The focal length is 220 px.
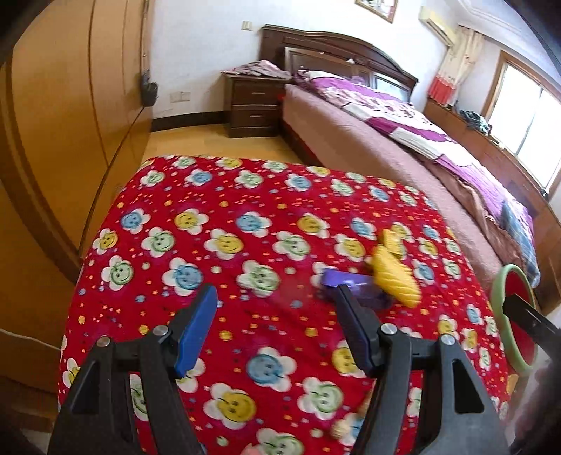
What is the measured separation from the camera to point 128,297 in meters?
0.160

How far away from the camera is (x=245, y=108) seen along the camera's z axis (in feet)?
4.653

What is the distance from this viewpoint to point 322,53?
1427 mm

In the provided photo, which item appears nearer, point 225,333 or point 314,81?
point 225,333

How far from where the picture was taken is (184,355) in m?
0.060

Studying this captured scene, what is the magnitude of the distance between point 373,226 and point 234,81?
1485mm

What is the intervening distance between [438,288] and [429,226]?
0.129 meters

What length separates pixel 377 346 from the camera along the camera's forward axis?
6.7 centimetres

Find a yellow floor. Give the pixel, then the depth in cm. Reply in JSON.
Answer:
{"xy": [217, 140], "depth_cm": 151.8}

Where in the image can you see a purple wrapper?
[354,284]

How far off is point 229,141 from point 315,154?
70.3 centimetres

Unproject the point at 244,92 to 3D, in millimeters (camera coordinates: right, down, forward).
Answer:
(-241, -1016, 1320)

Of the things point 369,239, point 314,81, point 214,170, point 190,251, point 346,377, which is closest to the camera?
point 346,377

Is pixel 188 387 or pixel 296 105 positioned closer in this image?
pixel 188 387

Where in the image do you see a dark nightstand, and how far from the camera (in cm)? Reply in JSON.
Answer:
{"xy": [256, 105], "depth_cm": 142.6}

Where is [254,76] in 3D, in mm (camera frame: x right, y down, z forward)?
(-175, -1124, 1264)

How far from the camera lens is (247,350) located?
0.511 ft

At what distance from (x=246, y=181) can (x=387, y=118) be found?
1.310m

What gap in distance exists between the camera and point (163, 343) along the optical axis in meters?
0.060

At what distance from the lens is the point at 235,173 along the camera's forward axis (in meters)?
0.308
